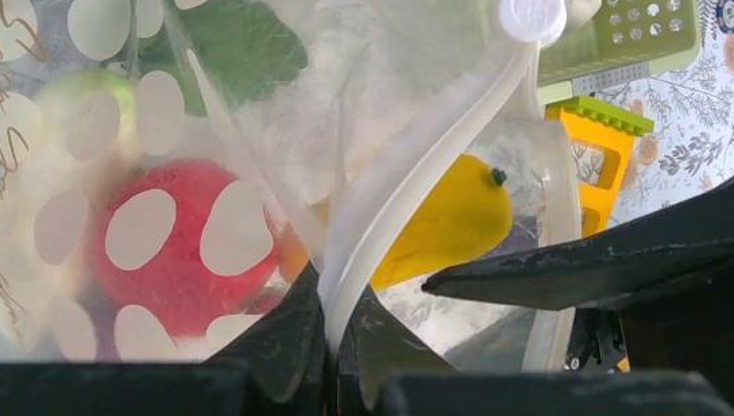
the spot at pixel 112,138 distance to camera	237 millimetres
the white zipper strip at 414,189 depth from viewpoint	117 millimetres
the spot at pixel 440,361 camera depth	85 millimetres
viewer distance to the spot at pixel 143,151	228 millimetres
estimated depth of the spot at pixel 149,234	218 millimetres
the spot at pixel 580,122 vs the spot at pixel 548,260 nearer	the spot at pixel 548,260
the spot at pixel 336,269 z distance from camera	112 millimetres
